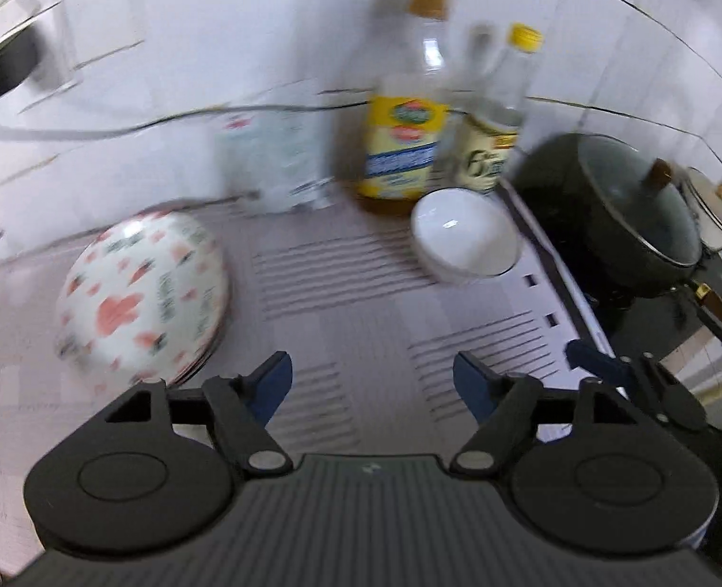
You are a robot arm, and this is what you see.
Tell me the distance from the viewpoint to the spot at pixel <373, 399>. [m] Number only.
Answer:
0.330
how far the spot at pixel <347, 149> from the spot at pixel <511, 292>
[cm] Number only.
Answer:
27.1
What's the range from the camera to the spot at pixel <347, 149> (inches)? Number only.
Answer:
16.7
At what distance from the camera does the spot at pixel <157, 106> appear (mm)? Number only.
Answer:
292
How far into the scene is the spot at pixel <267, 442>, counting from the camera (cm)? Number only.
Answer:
6.8
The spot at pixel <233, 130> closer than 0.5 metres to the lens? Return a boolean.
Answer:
True
